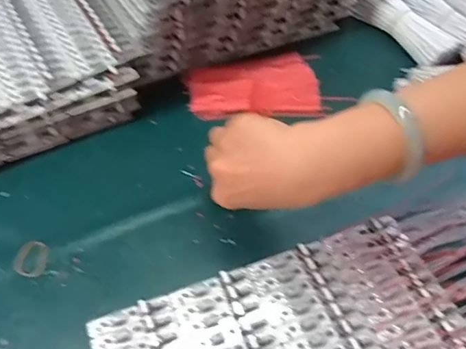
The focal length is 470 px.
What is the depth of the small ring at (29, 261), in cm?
44.3
